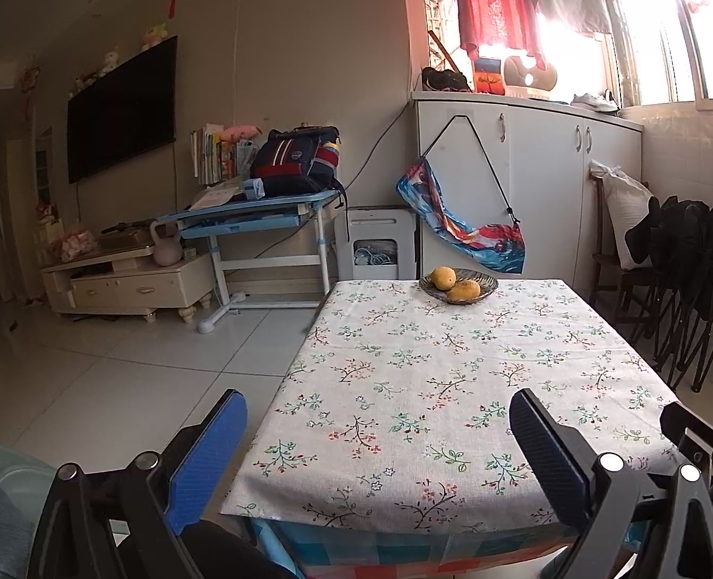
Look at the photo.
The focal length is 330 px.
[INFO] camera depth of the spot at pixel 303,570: 11.5 in
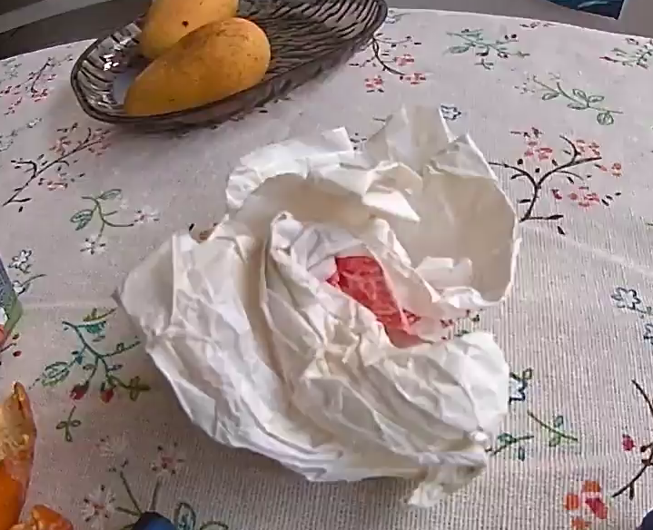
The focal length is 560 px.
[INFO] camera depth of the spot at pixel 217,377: 3.8 in
